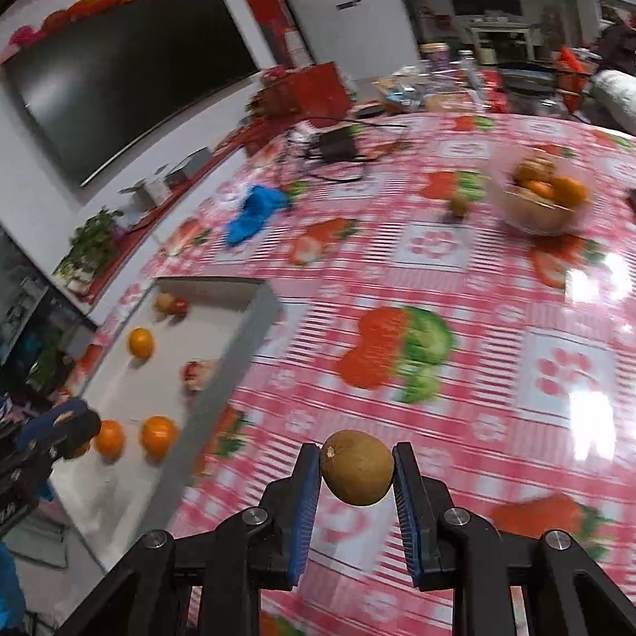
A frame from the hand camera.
> If x increases rightward in the image, is the image x of the orange @ x=158, y=437 minus the image x of the smooth brown-green round fruit @ x=354, y=459 negative or positive?
negative
> If this photo were printed on thin paper and viewed through the back against a light, would the orange @ x=158, y=437 appear to the right or left of the smooth brown-green round fruit @ x=354, y=459?
right
> Moving straight from the camera at a steady speed, which of the orange @ x=158, y=437 or the smooth brown-green round fruit @ x=354, y=459 would be reached sooner?
the smooth brown-green round fruit
> Which fits the blank to make this true, farther from or closer to: 'the orange @ x=158, y=437 is ___ the camera than the smooth brown-green round fruit @ x=354, y=459'?
farther from
